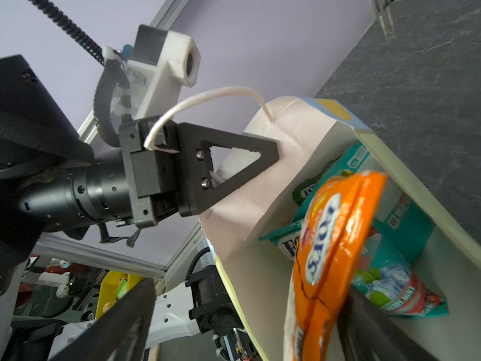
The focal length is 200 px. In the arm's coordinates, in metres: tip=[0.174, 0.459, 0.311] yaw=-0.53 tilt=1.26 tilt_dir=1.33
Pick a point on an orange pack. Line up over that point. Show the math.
Orange pack: at (336, 224)
Where the gripper would land: (392, 332)
Offset right in the picture ≈ 0.051 m (measured parallel to the ground, though from here the point appears left of the landing spot)
Offset up in the picture ≈ 0.011 m
Picture right, in the arm's axes = (cos(yaw), sin(yaw)) = (cos(-0.53), sin(-0.53)) = (0.863, -0.506)
Picture up, in the arm's axes = (-sin(yaw), cos(yaw)) = (0.506, 0.863)
Move = offset right * picture right + offset up * picture up = 0.051 * (0.863, -0.506) + 0.011 * (0.506, 0.863) = (0.050, -0.016) m
Goal = tip + move = (0.174, 0.459) + (0.050, -0.016) = (0.224, 0.443) m
Length of the move = sqrt(0.050^2 + (-0.016)^2) = 0.052 m
Already lined up (within 0.02 m)? 0.052 >= 0.02, so no
